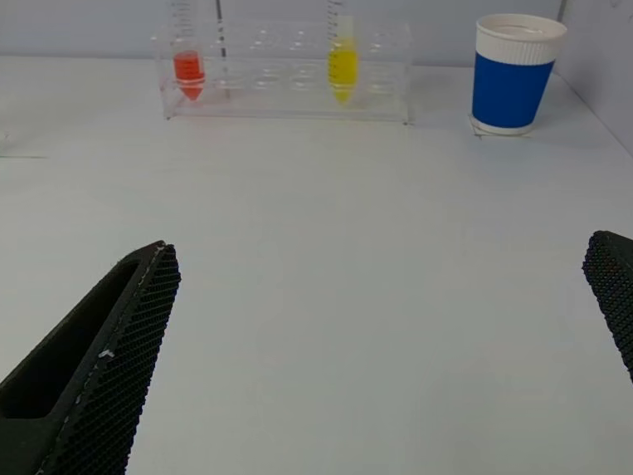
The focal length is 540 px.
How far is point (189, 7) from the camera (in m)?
0.63
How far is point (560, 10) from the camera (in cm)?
62.9
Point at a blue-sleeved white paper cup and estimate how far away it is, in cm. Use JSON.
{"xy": [518, 37], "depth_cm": 44.0}
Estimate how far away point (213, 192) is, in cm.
41.2
